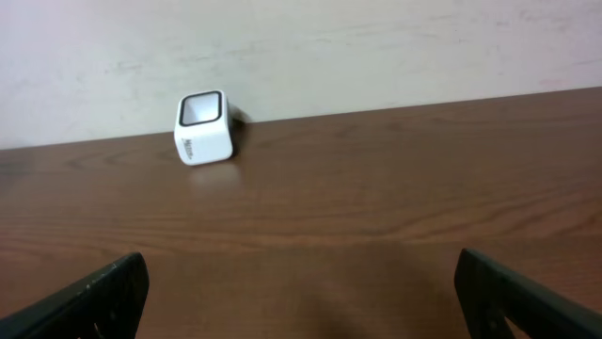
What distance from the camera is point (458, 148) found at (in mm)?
428

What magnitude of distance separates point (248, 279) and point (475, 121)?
1.382ft

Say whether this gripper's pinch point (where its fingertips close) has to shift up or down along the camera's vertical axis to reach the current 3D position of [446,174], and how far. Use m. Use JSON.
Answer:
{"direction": "up", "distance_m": 0.027}

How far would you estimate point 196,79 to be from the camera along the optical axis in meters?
0.58

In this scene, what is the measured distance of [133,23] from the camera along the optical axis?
54.0 centimetres

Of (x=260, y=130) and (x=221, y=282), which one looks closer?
(x=221, y=282)

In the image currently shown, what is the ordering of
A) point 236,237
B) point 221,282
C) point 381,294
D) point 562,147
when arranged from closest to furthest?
1. point 381,294
2. point 221,282
3. point 236,237
4. point 562,147

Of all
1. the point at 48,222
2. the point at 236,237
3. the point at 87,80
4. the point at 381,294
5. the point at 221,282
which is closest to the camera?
the point at 381,294

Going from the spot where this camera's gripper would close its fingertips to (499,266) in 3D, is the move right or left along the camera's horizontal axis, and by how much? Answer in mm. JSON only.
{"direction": "right", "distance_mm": 53}

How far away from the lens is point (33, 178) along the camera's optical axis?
55.6 centimetres

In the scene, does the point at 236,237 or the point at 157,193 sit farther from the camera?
the point at 157,193

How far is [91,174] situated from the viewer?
534mm

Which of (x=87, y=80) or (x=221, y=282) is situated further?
(x=87, y=80)

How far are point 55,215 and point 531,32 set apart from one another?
79.9 cm

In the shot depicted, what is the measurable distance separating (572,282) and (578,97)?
1.366 feet

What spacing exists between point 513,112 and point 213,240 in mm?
499

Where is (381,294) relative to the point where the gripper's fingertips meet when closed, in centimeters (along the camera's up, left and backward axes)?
(-7.3, -7.1, -16.5)

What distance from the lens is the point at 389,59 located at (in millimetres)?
536

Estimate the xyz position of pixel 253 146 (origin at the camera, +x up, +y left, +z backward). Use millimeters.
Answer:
(38, 77, -527)

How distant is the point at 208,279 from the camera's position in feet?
0.99

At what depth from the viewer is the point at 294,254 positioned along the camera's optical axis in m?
0.31

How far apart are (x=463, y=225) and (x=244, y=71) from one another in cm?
44.3

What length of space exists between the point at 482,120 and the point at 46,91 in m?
0.83

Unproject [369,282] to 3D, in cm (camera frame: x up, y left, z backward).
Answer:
(-10.2, -6.3, -27.0)

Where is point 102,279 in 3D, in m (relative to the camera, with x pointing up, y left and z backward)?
(-0.028, 0.049, -0.076)

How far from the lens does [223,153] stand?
492mm

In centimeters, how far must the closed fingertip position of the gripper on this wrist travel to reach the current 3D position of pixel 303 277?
20.4
